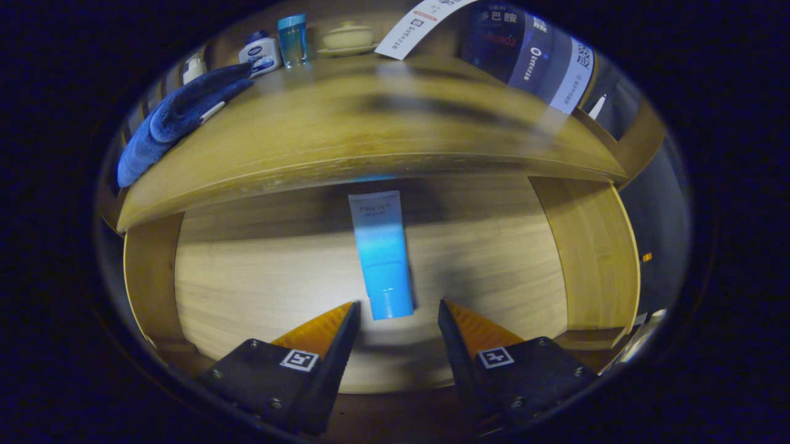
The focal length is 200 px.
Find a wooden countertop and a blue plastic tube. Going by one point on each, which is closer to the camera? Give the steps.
Wooden countertop: at (370, 123), depth ≈ 7.4 cm
Blue plastic tube: at (381, 253), depth ≈ 15.5 cm
Compare the depths: 7.4 < 15.5
Answer: wooden countertop
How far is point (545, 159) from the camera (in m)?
0.073
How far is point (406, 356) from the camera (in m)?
0.146
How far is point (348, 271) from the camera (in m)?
0.168
